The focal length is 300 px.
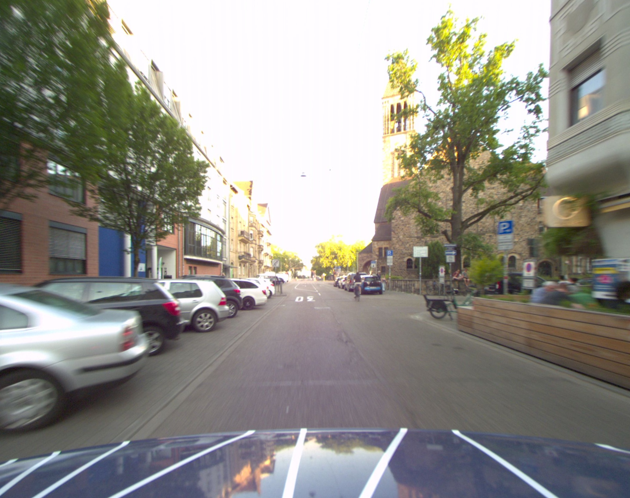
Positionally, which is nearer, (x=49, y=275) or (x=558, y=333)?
(x=558, y=333)

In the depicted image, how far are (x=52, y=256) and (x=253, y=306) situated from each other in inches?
387

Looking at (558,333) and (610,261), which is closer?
(558,333)

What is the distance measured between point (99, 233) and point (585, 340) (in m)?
22.5

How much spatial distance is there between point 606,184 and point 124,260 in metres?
23.5

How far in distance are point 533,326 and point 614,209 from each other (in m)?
5.16

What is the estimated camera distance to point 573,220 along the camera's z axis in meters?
8.61

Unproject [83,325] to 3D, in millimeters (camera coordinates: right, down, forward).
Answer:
(-2799, 919, 3358)

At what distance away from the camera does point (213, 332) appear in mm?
7766

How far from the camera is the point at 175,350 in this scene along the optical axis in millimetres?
6304

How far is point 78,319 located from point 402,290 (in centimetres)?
2405

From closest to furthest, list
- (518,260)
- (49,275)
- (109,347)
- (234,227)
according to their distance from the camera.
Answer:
(109,347) → (49,275) → (518,260) → (234,227)

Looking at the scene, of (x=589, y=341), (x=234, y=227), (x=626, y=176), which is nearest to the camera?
(x=589, y=341)

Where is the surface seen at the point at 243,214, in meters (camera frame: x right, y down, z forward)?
(-13.11, -5.97, 53.53)

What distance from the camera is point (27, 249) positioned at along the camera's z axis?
12.2 metres

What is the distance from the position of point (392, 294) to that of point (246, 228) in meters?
38.2

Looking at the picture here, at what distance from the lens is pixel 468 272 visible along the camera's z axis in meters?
7.74

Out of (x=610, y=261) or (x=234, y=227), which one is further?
(x=234, y=227)

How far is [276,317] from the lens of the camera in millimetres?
11899

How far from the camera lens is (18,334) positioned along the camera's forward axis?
2.72m

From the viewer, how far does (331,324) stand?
32.2 feet

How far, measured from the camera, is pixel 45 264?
42.8ft

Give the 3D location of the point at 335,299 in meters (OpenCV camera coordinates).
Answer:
(1.34, 3.58, 20.39)
